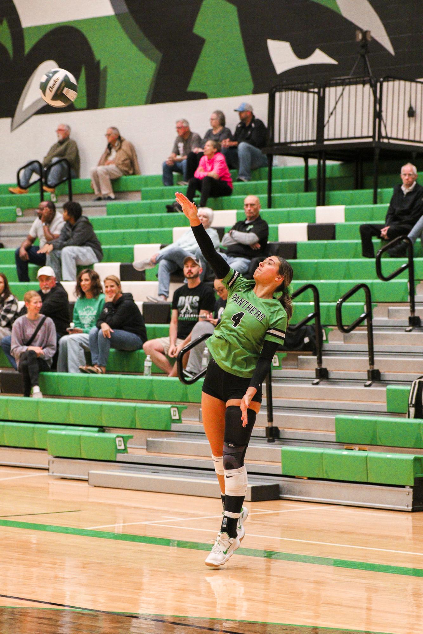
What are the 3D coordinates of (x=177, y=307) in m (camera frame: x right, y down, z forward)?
(-0.29, -0.08, 15.52)

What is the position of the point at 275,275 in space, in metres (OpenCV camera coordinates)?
(0.30, -0.19, 8.45)

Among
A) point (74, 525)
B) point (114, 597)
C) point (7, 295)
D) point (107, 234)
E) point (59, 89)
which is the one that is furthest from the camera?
point (107, 234)

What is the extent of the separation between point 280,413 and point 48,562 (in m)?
5.59

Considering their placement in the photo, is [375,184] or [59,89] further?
[375,184]

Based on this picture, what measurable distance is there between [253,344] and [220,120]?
47.7 feet

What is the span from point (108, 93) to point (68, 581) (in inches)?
796

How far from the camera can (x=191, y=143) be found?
2357 centimetres

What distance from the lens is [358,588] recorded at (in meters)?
7.46

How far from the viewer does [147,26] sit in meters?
26.5

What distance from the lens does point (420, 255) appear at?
16815mm

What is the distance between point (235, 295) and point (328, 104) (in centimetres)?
1360

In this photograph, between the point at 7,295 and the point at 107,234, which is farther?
the point at 107,234

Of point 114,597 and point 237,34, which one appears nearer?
point 114,597

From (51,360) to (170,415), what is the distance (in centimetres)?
269

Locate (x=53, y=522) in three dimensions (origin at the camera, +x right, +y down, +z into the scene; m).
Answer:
(-0.91, 1.18, 10.37)

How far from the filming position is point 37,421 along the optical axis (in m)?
15.4

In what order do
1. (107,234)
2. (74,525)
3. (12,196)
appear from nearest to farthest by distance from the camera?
(74,525)
(107,234)
(12,196)

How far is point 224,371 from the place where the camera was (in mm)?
8369

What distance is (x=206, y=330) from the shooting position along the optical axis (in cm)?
1466

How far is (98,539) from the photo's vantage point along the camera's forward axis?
371 inches

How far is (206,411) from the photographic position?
8.52 m

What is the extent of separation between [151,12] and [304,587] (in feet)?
64.9
